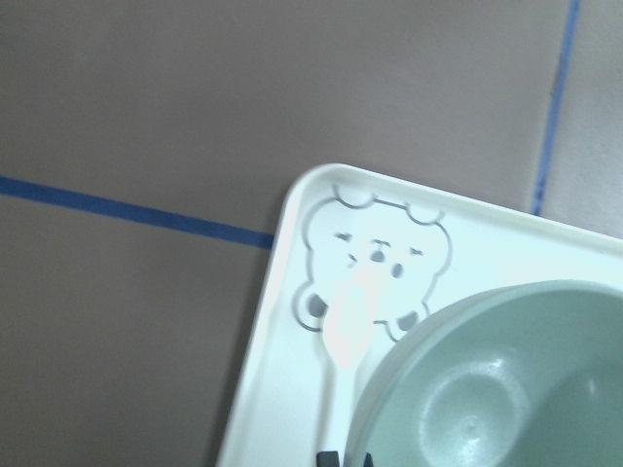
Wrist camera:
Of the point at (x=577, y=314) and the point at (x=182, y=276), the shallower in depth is the point at (x=577, y=314).
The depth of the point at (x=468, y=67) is 33.6 cm.
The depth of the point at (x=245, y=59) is 28.6 cm.
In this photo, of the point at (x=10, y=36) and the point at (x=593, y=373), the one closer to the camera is the point at (x=593, y=373).
